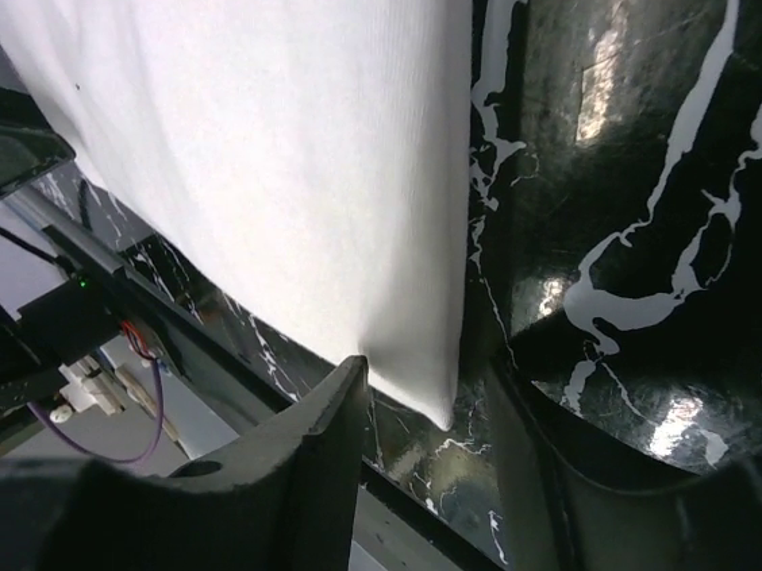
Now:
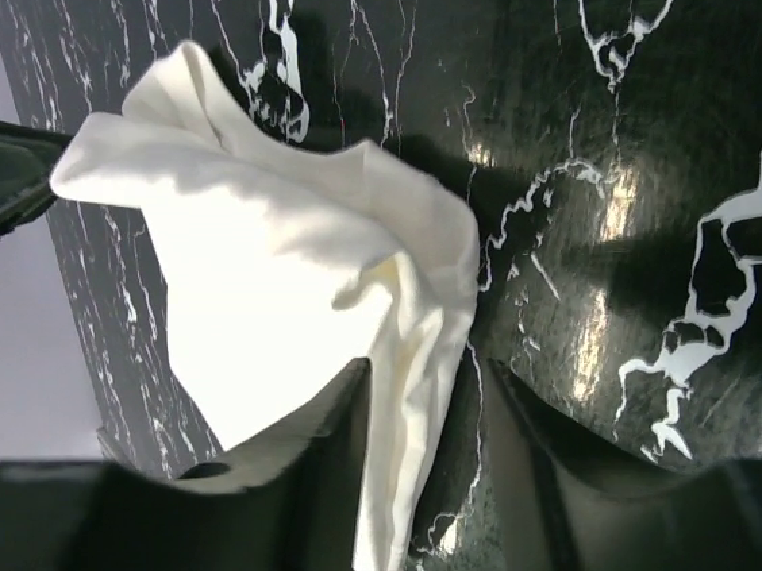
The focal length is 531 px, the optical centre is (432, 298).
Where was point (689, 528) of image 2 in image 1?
on the gripper
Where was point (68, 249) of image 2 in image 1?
out of view
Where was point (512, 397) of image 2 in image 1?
on the gripper
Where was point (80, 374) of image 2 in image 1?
out of view
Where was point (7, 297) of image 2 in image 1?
out of view
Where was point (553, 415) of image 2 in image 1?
on the gripper
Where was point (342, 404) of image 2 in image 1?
on the gripper
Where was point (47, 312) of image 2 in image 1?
out of view
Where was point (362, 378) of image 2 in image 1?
on the gripper
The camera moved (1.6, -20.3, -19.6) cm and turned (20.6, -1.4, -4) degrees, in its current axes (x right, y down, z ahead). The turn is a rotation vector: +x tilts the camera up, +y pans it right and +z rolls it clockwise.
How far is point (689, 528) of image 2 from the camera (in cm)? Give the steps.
In image 1: it moves with the camera, so can't triangulate
Depth: about 3.9 cm
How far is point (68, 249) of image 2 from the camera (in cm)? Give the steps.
In image 1: out of view, so can't triangulate
Depth: about 59.8 cm
